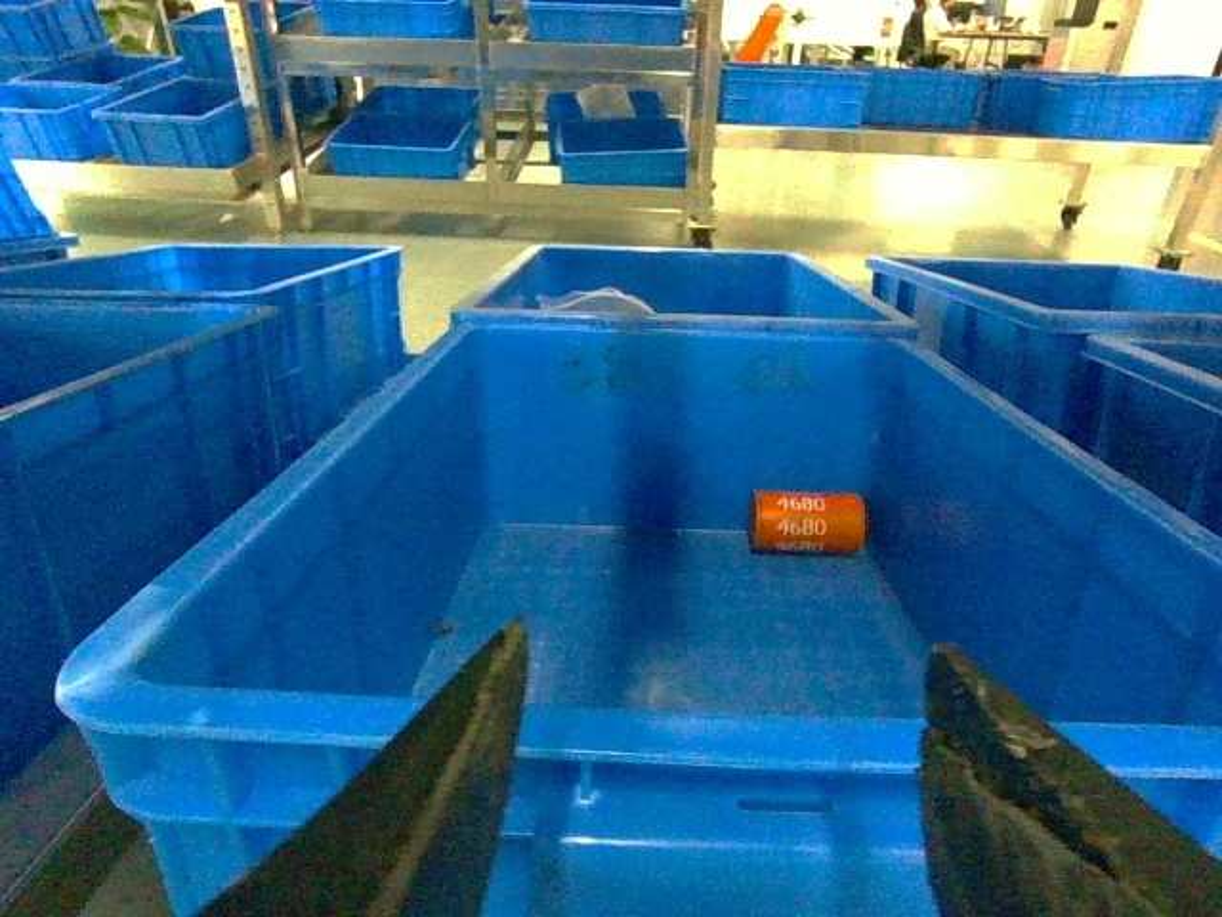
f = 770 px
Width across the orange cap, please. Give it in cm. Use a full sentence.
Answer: From the image, the width of the orange cap is estimated at 4.2 cm.
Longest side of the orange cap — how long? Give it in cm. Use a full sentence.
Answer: Taking its longest dimension, the orange cap measures about 8.3 cm.
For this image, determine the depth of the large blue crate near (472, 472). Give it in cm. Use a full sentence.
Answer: Measured from the camera, the large blue crate near (472, 472) is 54.6 cm away.
